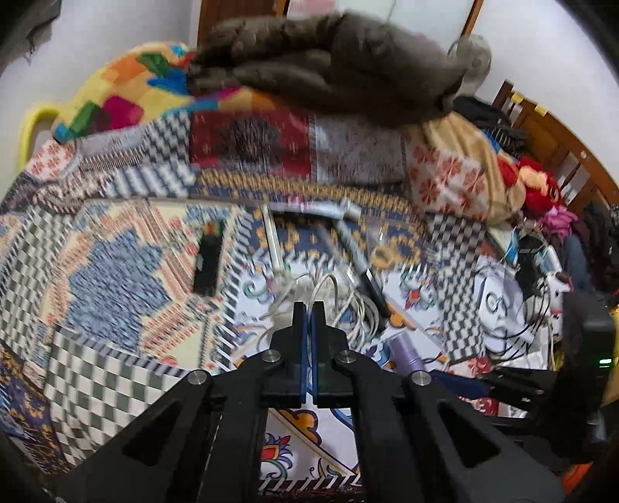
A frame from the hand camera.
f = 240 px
closer to viewer the spot at pixel (465, 374) vs the spot at pixel (349, 138) = spot at pixel (465, 374)
the spot at pixel (263, 101) z distance from camera (cm) = 31.7
front-most of the spot at pixel (313, 331), the spot at pixel (377, 353) = spot at pixel (313, 331)
the spot at pixel (314, 96) depth estimate (cm) = 30.5
